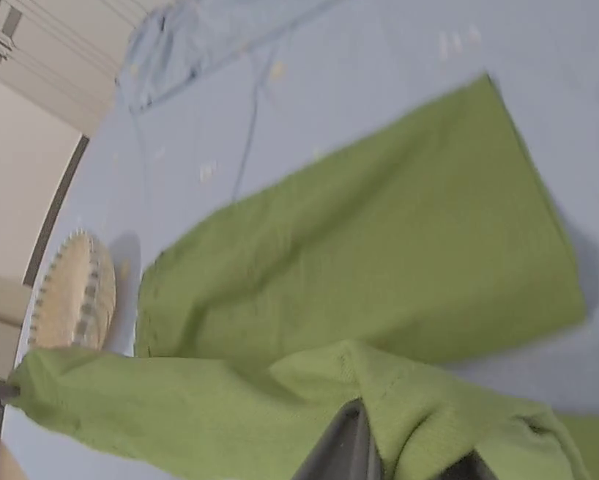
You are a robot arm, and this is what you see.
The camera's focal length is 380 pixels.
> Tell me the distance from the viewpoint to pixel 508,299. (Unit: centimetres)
22.5 cm
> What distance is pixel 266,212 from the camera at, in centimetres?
43.0 cm
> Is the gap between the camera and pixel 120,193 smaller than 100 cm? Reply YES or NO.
YES
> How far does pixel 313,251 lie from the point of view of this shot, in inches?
14.1 in
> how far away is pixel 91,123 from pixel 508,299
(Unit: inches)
100.1 in
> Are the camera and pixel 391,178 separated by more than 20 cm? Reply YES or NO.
YES
